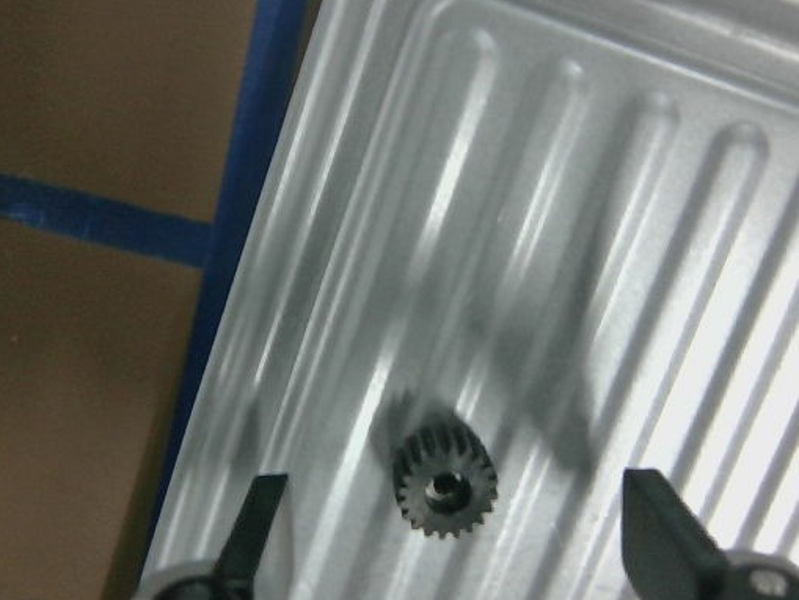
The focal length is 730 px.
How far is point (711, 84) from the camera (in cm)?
15.0
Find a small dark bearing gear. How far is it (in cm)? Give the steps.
Location: (445, 471)
Edges: (421, 429), (464, 530)
Span in pixels = √((464 − 421)² + (530 − 429)²) = 110 px
True span ≈ 2.2 cm
Depth = focal length × true span ÷ span in pixels = 730 × 2.2 ÷ 110 = 14.6 cm
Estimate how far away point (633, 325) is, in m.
0.16
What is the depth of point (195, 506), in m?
0.16
